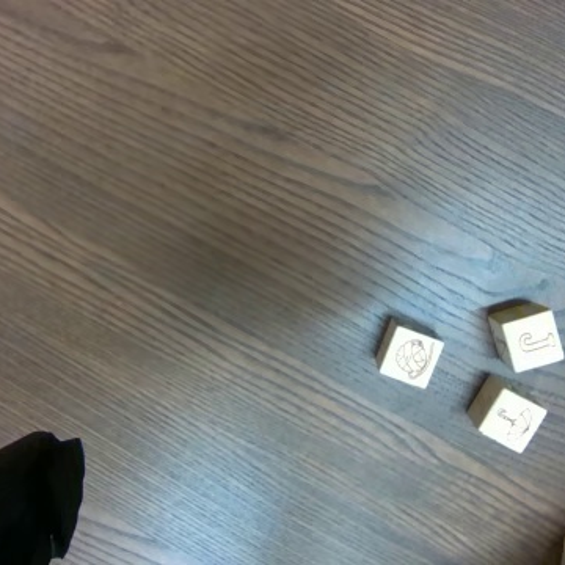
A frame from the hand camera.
What does the small wooden cube at (523,324) measure across?
A) 3 cm
B) 2 cm
=> A
What's the z-distance of the small wooden cube at (523,324) from the camera?
A) 100 cm
B) 29 cm
C) 16 cm
D) 54 cm
=> B
